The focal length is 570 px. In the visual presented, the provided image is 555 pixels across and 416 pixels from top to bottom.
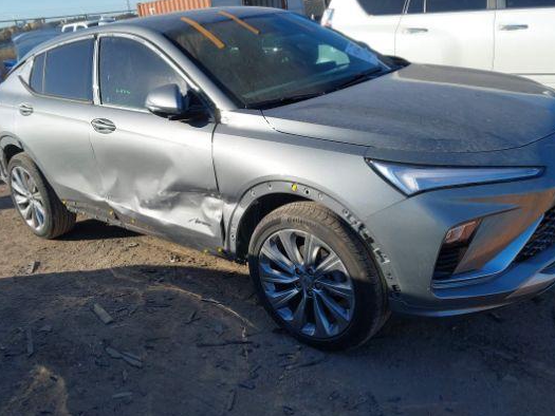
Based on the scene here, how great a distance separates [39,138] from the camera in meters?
4.42

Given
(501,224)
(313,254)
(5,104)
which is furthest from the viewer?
(5,104)

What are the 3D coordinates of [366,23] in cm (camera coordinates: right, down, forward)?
(101, -211, 652)

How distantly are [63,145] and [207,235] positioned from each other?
1.53 meters

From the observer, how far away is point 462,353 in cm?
297

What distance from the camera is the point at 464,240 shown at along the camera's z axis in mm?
2463

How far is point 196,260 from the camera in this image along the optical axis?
14.2 feet

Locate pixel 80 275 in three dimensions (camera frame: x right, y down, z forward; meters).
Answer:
(-1.50, 0.51, 4.31)

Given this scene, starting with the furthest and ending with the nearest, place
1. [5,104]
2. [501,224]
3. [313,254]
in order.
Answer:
[5,104] → [313,254] → [501,224]

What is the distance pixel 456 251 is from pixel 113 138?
2.31m

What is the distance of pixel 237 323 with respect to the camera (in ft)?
11.2

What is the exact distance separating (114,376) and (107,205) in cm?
142

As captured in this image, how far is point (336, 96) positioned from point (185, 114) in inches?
34.6

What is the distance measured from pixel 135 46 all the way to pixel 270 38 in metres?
0.89

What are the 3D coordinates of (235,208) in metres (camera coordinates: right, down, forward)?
(-0.24, 0.00, 3.16)

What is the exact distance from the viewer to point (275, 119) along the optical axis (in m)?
2.99

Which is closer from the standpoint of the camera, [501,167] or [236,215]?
[501,167]

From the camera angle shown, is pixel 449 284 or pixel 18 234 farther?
pixel 18 234

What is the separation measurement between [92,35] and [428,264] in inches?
116

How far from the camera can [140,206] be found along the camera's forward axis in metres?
3.77

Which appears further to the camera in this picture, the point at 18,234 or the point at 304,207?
the point at 18,234

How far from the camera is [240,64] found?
3.49 m

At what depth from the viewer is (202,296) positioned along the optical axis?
3768mm
